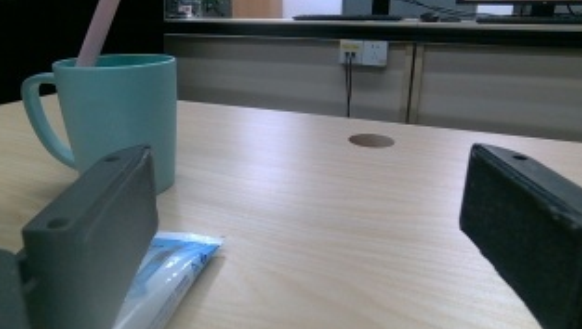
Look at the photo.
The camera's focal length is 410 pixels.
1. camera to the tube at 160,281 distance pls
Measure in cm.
18.8 centimetres.
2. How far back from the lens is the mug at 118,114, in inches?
10.5 inches.
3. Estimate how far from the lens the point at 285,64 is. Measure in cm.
155.5 centimetres.
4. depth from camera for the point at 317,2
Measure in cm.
423.3 centimetres.
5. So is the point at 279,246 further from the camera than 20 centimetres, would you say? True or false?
True.
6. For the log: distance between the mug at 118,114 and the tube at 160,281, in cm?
13.2 centimetres.
